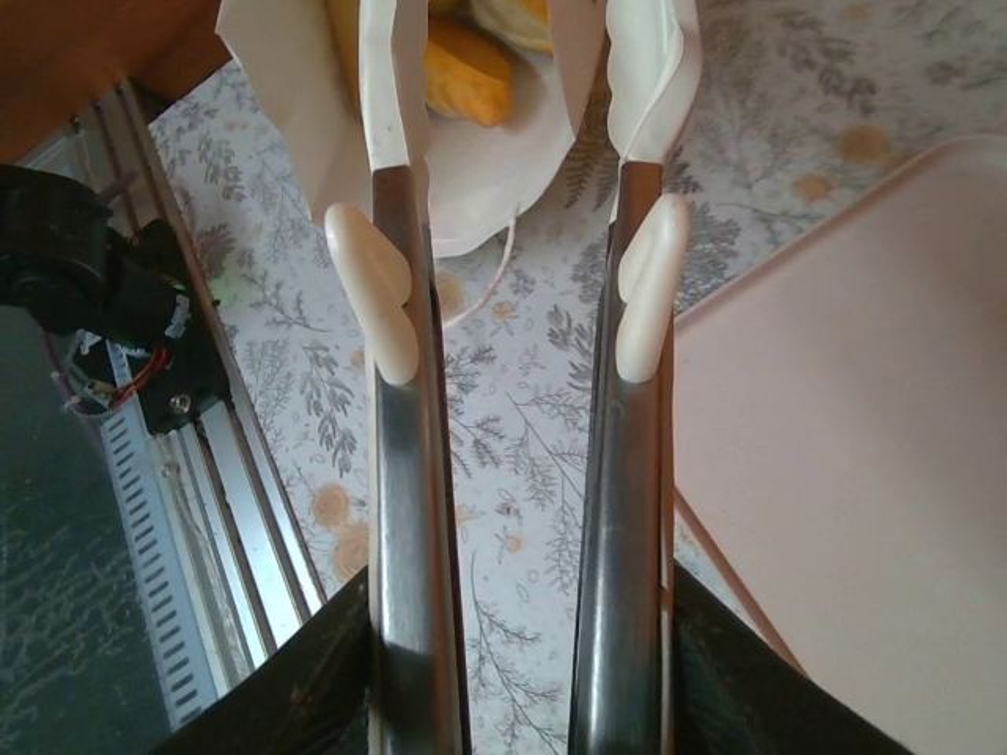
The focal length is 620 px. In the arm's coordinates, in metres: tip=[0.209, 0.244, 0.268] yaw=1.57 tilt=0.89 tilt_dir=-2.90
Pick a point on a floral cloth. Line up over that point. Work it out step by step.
Floral cloth: at (823, 93)
Going straight down, the gripper lands at: (518, 588)
Offset right in the image ≈ 0.138 m
Offset up in the image ≈ 0.309 m
Image right, in the arm's axes = (cos(yaw), sin(yaw)) = (cos(1.57), sin(1.57)) = (0.001, 1.000)
Image up, in the arm's axes = (-sin(yaw), cos(yaw)) = (-1.000, 0.001)
Move = offset right · image right + offset up · image up = 0.138 · (0.001, 1.000) + 0.309 · (-1.000, 0.001) = (-0.309, 0.138) m
Goal = tip + move = (0.209, 0.244) + (-0.309, 0.138) = (-0.100, 0.382) m
Length of the move = √((-0.309)² + 0.138²) = 0.338 m
Already lined up (within 0.02 m)? 0.338 ≥ 0.02, so no
